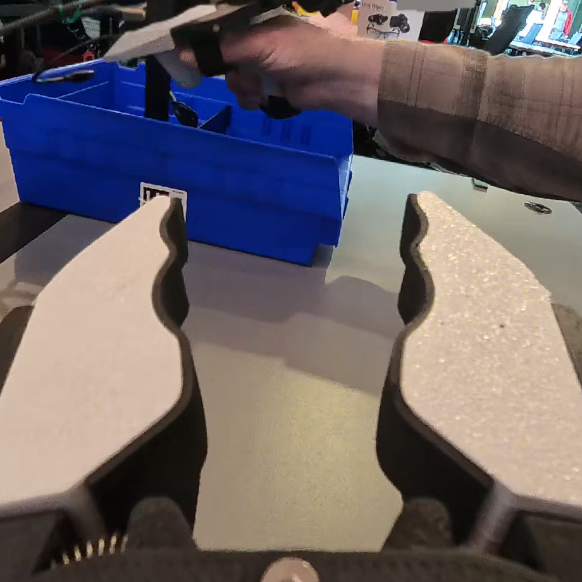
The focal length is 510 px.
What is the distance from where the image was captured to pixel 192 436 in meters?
0.078

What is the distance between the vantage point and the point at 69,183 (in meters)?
0.424

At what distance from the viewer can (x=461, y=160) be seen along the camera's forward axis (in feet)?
1.415

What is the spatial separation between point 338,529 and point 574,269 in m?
0.411

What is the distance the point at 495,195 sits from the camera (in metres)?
0.685

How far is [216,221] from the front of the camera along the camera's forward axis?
1.385 ft

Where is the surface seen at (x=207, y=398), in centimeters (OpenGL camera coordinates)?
(-4.7, -5.7, -29.4)

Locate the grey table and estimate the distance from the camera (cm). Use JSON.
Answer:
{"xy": [278, 421], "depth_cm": 28.9}

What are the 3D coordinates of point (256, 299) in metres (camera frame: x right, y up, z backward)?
(-0.026, -0.003, -0.383)

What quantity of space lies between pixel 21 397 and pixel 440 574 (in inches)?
2.32

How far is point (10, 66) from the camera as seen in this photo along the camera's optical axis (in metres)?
2.360

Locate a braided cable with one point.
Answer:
(28, 26)

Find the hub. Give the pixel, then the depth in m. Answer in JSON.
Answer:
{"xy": [157, 59], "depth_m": 0.423}

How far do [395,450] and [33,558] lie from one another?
0.046 m

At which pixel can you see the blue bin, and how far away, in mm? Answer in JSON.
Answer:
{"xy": [173, 165], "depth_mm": 396}

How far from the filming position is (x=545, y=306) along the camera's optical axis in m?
0.090

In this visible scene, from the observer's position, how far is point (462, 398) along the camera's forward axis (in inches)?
2.93
